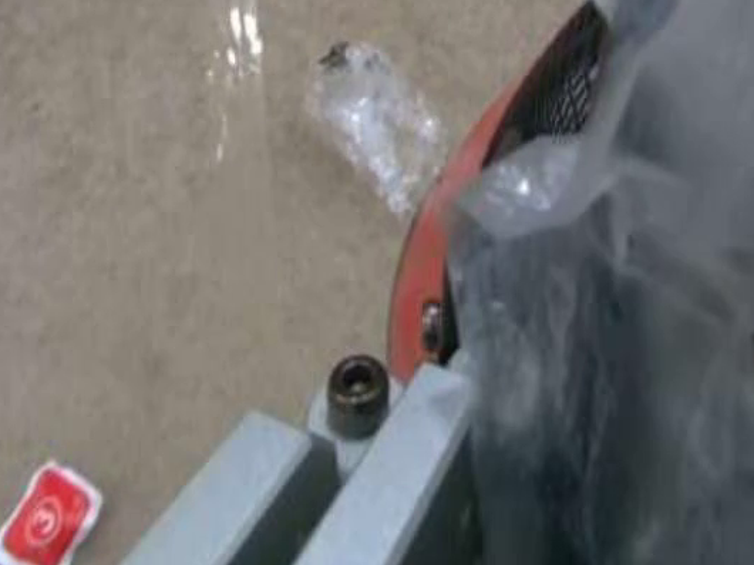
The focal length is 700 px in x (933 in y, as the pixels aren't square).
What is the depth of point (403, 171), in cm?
53.8
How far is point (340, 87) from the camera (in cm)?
51.7
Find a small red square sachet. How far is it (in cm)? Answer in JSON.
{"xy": [44, 524], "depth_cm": 40.5}
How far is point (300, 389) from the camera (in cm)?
47.9
